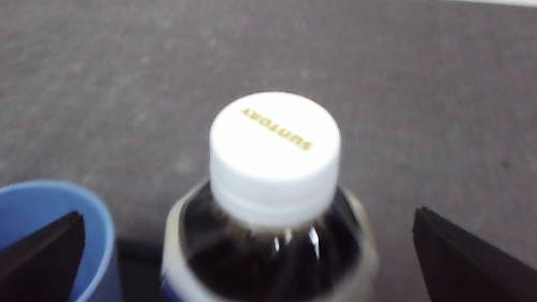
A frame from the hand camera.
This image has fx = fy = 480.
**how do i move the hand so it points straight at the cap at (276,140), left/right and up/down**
Right: 0.5 centimeters, up: 2.5 centimeters

